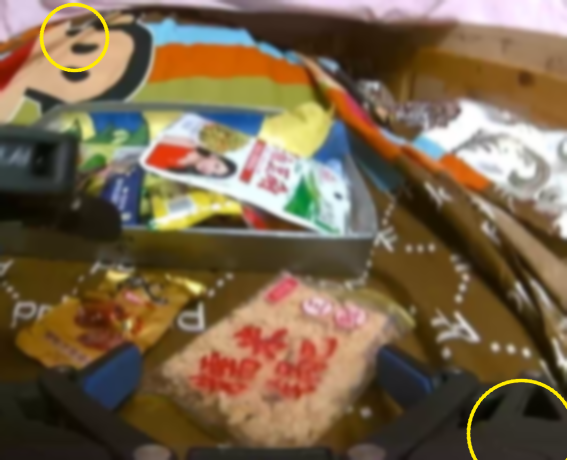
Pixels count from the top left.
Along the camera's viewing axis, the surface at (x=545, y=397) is 6.8 cm out.
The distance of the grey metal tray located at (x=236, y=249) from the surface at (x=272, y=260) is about 2.4 cm.
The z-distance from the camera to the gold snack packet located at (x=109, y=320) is 16.8 cm.
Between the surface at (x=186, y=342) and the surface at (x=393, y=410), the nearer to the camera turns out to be the surface at (x=393, y=410).
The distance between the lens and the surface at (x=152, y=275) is 20.6 cm.
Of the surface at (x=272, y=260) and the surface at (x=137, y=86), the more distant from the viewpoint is the surface at (x=137, y=86).
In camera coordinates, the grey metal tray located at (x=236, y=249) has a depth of 22.4 cm.
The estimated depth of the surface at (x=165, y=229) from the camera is 21.0 cm.
